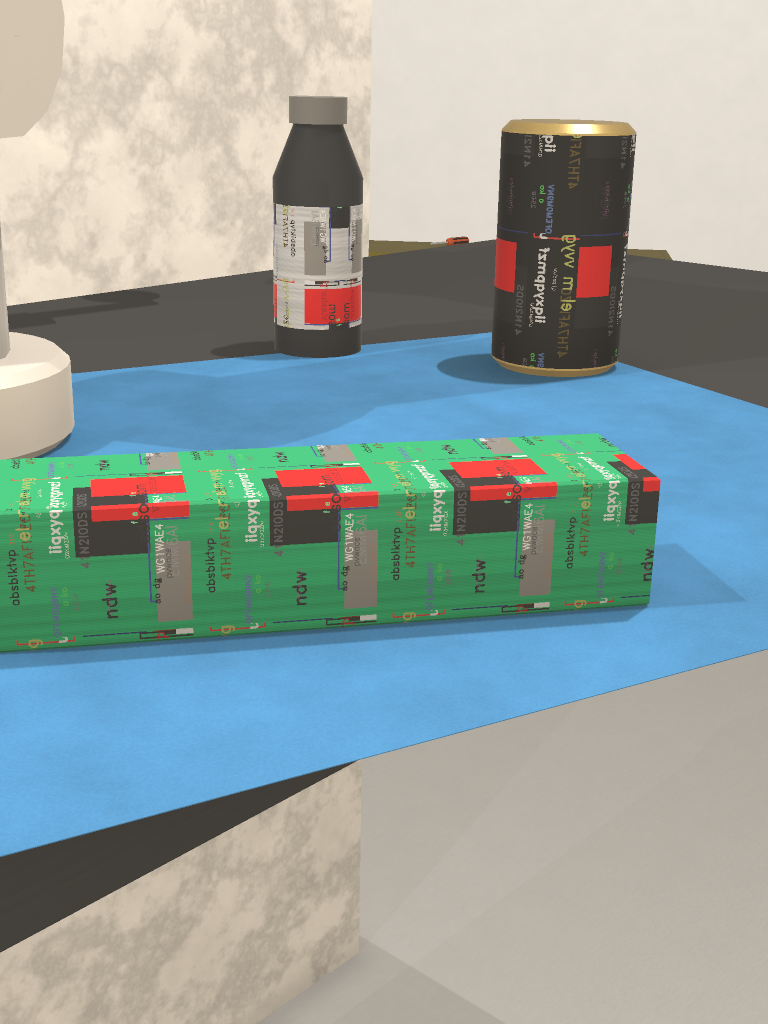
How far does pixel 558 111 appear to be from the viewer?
2863 mm

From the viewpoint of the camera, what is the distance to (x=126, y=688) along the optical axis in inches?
12.57

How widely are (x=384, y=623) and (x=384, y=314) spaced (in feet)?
1.545

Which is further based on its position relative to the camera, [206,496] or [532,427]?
[532,427]

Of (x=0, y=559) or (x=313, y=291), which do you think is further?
(x=313, y=291)

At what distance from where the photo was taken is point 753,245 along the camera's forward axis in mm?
2905

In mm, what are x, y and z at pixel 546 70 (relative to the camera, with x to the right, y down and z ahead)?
(358, -973, 2838)

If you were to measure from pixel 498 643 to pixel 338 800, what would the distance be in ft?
3.810

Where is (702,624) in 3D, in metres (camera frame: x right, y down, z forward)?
(0.090, 0.032, 0.362)

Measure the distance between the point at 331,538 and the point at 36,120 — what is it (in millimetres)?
239

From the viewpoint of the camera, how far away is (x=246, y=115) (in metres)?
1.136

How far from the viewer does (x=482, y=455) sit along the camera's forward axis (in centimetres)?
37.9

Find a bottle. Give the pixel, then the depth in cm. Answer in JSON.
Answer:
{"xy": [317, 234], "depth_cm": 65.9}

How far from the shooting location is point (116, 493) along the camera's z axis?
339mm

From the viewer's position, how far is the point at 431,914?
1.645m

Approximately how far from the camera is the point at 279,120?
116.5 cm

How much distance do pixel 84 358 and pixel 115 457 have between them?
0.317 meters
